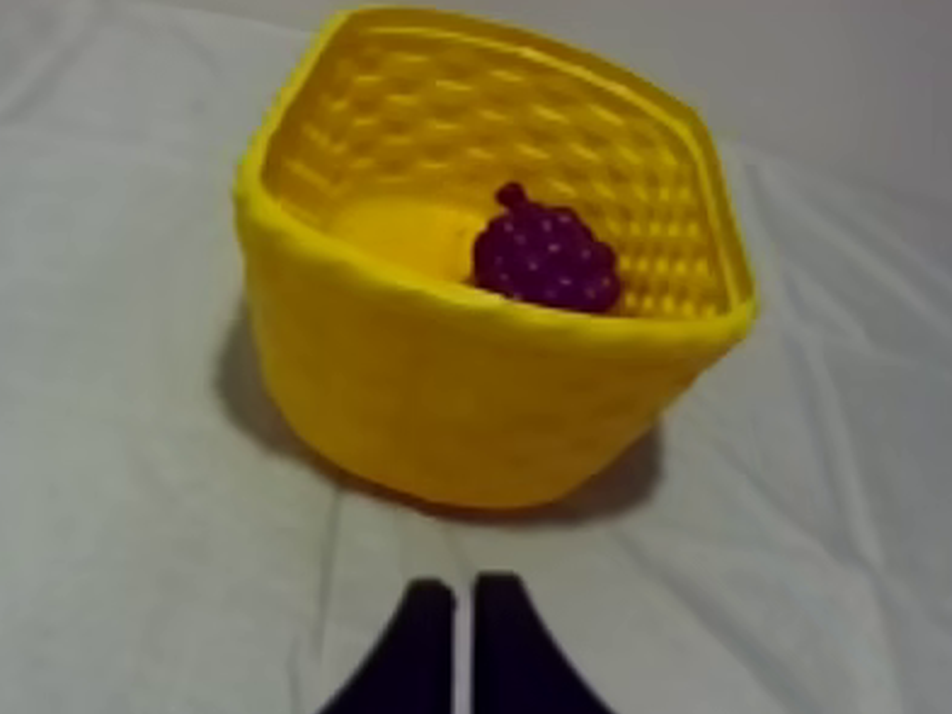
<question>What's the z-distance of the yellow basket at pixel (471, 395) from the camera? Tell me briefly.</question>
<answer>The distance between the lens and the yellow basket at pixel (471, 395) is 0.294 m.</answer>
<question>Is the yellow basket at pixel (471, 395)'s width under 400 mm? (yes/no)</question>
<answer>yes</answer>
